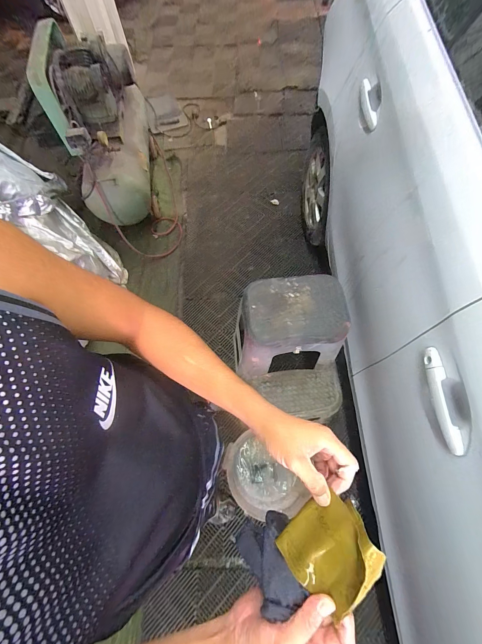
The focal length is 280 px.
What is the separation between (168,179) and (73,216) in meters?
0.71

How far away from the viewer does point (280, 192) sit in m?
1.90

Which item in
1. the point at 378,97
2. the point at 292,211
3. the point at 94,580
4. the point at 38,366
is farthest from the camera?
the point at 292,211

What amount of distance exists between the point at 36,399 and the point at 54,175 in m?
1.51

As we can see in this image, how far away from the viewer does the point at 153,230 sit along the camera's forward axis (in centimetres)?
173.7

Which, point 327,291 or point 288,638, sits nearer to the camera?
point 288,638

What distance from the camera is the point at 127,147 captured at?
1357 mm

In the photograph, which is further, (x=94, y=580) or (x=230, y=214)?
(x=230, y=214)

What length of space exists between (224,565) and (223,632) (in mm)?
996

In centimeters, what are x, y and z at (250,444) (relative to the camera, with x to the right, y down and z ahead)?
(4.3, 53.6, 120.5)

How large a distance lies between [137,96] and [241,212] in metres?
0.84

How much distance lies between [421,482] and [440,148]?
1014 millimetres

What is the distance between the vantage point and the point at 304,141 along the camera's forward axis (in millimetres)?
2080

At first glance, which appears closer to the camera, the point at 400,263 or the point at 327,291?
the point at 400,263

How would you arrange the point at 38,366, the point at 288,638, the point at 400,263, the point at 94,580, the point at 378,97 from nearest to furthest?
the point at 38,366, the point at 94,580, the point at 288,638, the point at 400,263, the point at 378,97

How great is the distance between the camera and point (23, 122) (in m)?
1.72

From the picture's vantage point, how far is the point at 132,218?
153.3 centimetres

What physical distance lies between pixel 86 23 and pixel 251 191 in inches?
44.65

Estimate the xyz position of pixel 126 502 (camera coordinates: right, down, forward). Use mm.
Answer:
(-125, 197, 298)

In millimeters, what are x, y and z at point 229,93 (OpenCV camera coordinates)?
(-89, -1761, 2146)

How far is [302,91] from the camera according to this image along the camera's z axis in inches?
86.10

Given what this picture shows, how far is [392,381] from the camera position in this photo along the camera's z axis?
0.96 metres

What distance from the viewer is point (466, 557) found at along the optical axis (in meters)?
0.77
